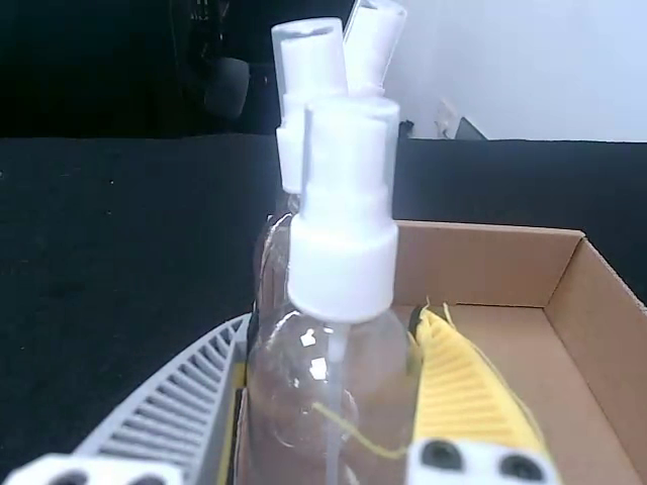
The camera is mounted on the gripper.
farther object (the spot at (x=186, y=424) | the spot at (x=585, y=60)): spot at (x=585, y=60)
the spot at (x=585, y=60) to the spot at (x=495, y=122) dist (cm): 28.6
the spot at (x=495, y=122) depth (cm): 111.7
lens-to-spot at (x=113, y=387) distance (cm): 21.0
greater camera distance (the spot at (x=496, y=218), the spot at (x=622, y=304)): spot at (x=496, y=218)
